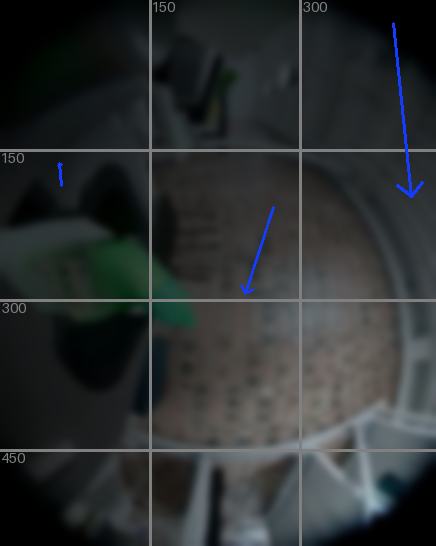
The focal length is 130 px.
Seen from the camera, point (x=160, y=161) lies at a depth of 110.3 cm.
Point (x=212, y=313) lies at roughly 48.3 cm from the camera.
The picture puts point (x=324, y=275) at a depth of 53.2 cm.
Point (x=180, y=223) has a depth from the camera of 67.1 cm.
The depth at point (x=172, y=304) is 7.9 cm.
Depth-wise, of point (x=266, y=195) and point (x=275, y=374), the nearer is point (x=275, y=374).
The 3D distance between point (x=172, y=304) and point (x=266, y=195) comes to 96.2 cm.
